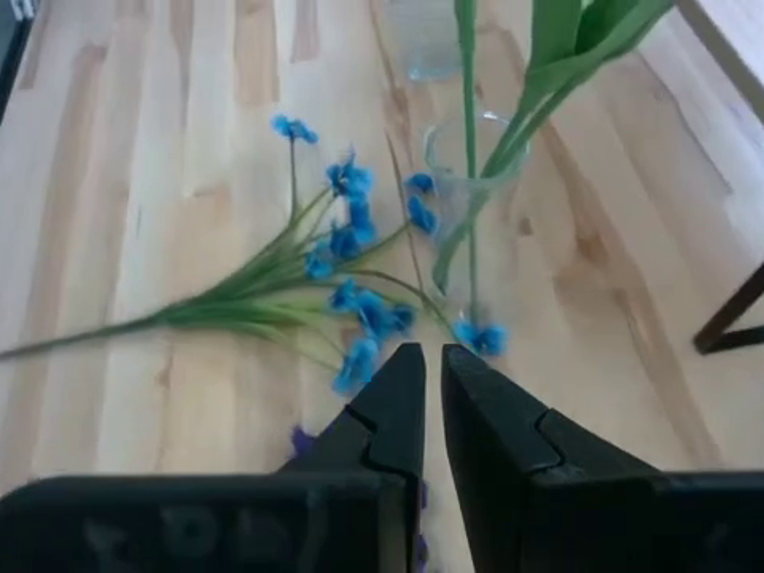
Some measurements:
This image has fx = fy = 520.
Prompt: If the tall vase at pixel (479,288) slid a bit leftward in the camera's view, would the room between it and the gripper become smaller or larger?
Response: smaller

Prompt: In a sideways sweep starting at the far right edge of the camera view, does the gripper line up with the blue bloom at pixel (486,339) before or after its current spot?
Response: before

